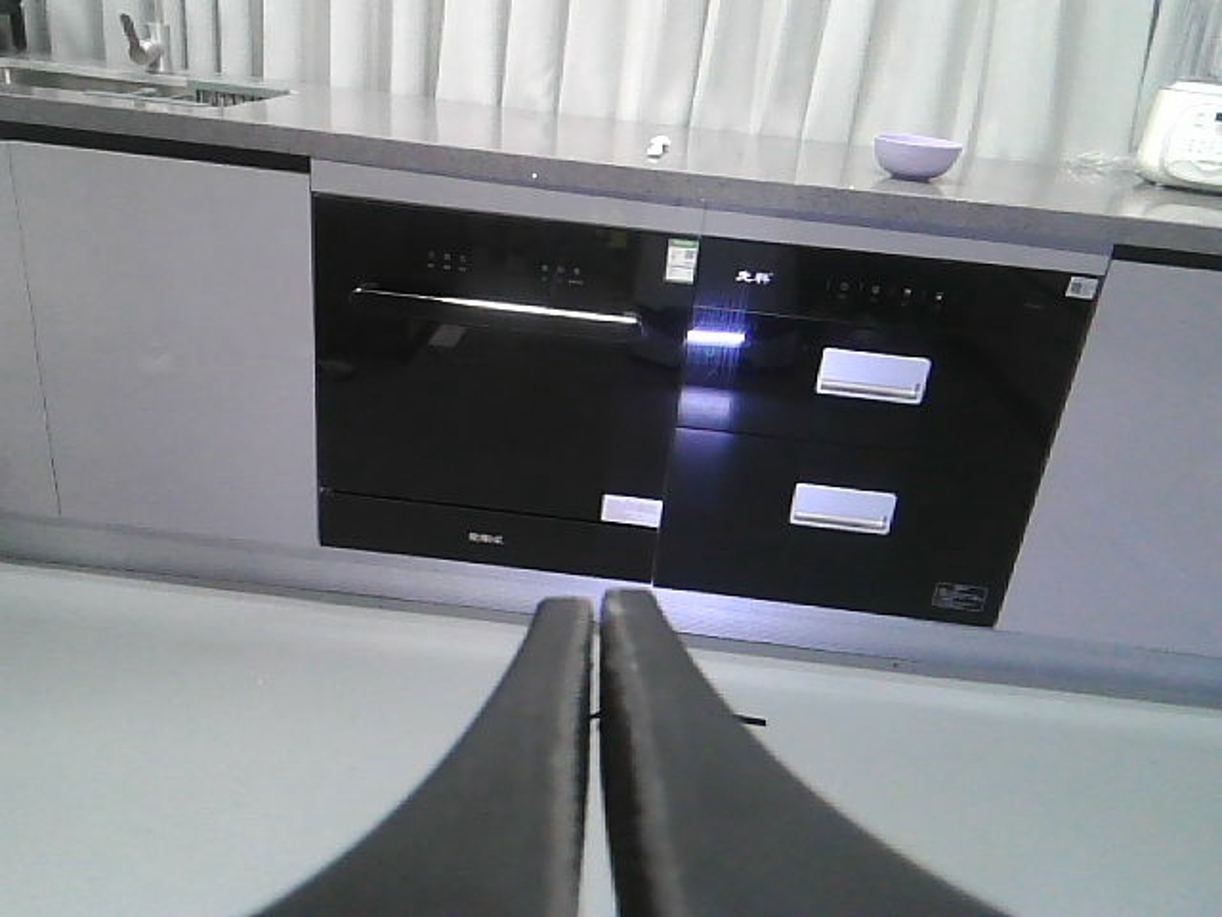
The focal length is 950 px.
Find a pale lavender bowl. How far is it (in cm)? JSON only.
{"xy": [917, 155], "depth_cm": 143.5}
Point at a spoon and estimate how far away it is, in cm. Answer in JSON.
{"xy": [659, 144], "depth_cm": 153.8}
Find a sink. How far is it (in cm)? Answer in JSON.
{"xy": [134, 79], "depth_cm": 177.9}
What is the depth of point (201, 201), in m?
1.432
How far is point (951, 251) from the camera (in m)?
1.386
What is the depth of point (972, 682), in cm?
165.9
